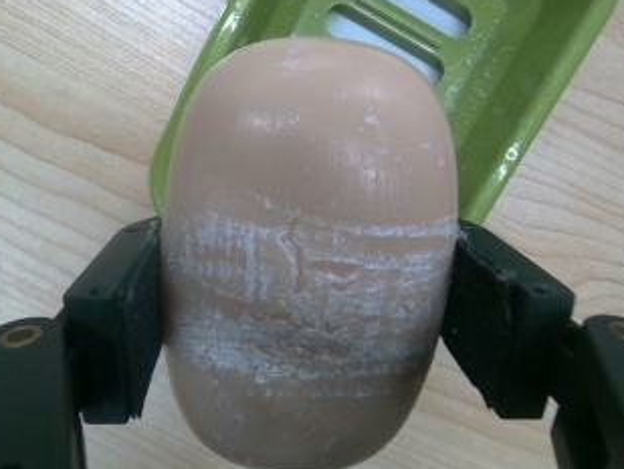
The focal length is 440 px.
Question: Estimate how far from the lens the green soap dish at (x=495, y=104) is. I need it in cm. Digits only.
Answer: 14.8

Question: Quick one: the point at (x=305, y=385) or the point at (x=83, y=110), which is farther out from the camera?
Answer: point at (x=83, y=110)

Question: Which one is closer up, the point at (x=580, y=393) or the point at (x=245, y=15)?
Answer: point at (x=580, y=393)

Question: distance from camera to the point at (x=608, y=354) in cm? Digits only.
Answer: 6.4

